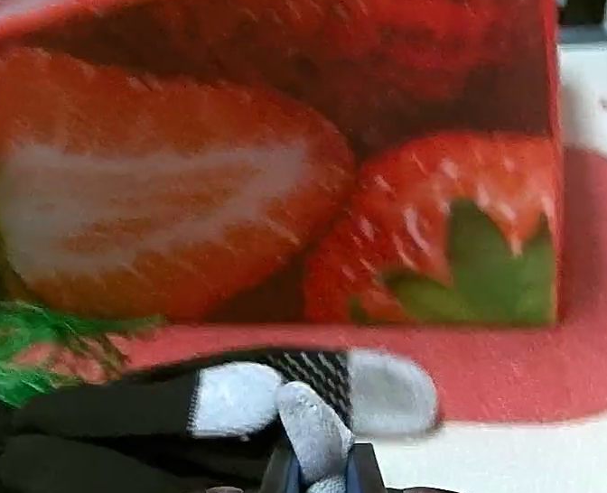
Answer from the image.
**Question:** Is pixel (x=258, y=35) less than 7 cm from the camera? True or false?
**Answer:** false

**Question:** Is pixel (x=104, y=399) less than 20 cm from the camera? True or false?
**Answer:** true

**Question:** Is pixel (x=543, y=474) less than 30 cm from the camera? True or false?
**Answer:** true

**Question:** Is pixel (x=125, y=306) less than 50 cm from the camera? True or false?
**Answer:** true

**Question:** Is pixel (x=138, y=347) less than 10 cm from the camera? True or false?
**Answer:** false

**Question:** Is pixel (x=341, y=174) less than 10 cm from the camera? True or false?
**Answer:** false

